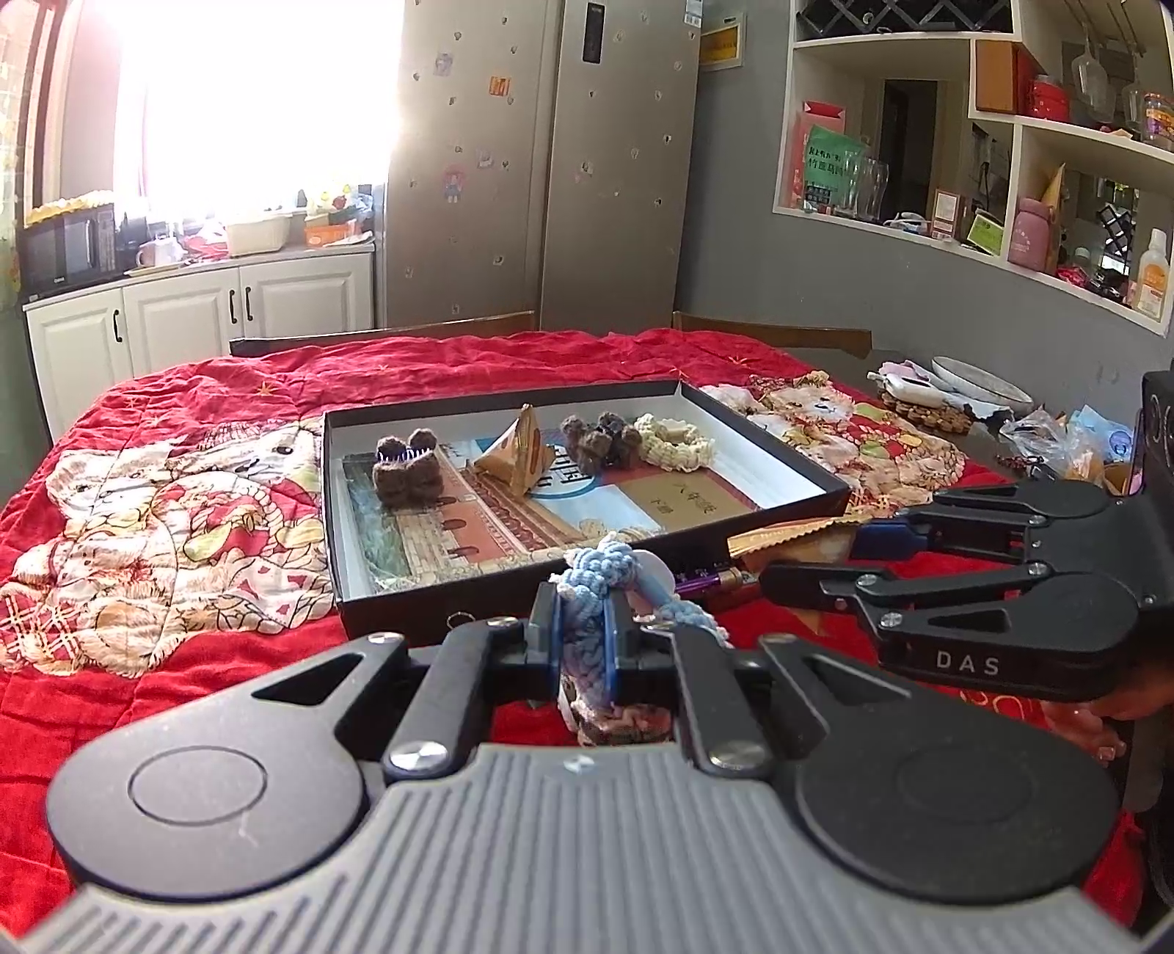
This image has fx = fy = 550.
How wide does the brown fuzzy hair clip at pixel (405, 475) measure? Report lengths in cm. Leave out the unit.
4.3
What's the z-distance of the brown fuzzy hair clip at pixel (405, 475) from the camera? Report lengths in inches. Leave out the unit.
12.8
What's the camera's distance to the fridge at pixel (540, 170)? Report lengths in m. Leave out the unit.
1.352
